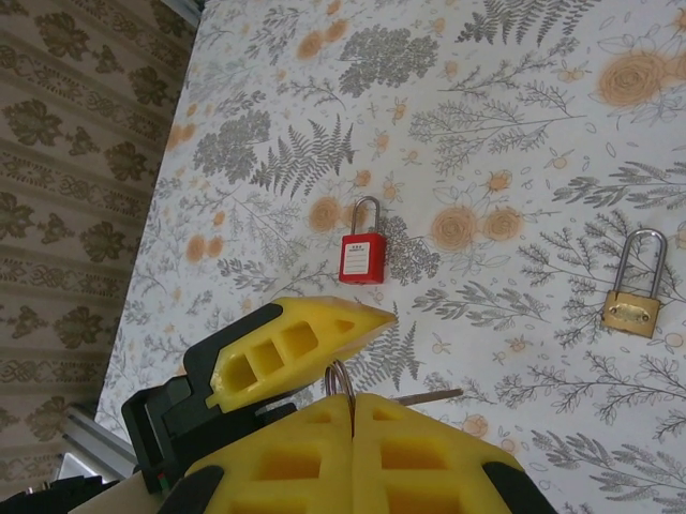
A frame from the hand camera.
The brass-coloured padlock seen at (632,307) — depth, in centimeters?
27.2 centimeters

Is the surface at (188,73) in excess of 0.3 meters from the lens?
yes

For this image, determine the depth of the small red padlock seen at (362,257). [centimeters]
38.9 centimeters

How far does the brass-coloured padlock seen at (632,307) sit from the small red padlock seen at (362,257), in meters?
0.211 meters

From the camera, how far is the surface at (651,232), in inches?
11.1 inches

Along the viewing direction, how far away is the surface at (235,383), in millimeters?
139 millimeters

